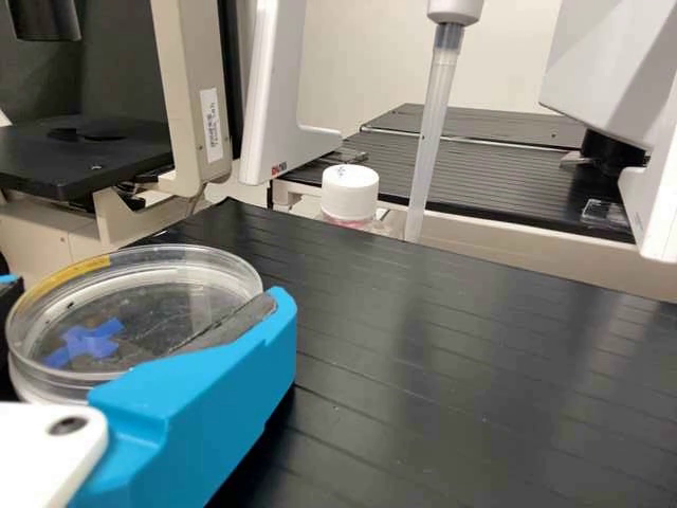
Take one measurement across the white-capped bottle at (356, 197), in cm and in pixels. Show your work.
True size ≈ 3.6 cm
Opposite edges: (354, 227), (359, 165)
Size in the image = √((359 - 354)² + (227 - 165)²) = 62 px
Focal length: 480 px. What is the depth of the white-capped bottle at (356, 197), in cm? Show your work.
Distance from the camera = focal length · true size / size in the image = 480 · 3.6 / 62 = 27.9 cm
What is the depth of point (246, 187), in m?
0.299
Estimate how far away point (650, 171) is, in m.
0.231
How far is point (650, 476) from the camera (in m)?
0.127
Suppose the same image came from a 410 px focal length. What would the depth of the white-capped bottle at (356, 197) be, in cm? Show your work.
Distance from the camera = focal length · true size / size in the image = 410 · 3.6 / 62 = 23.8 cm
